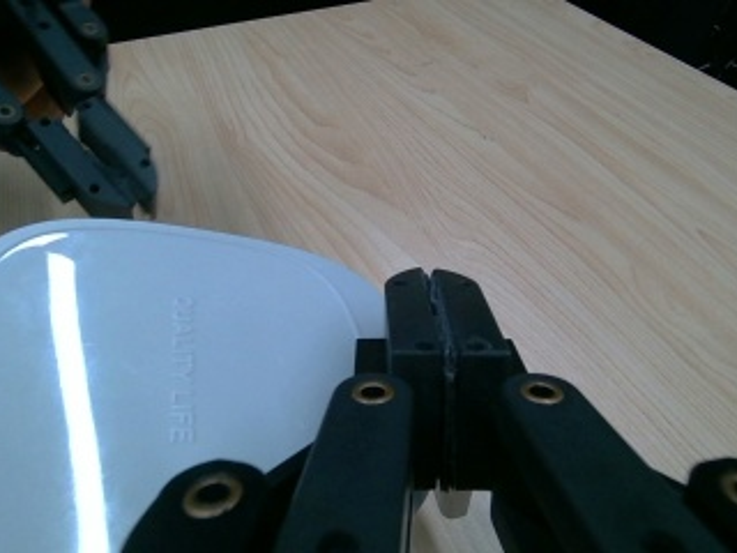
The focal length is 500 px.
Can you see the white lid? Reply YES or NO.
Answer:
YES
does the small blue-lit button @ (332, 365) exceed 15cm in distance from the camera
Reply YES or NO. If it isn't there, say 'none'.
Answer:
none
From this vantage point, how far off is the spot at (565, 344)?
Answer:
25.0cm
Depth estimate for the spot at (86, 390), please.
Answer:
10.2cm
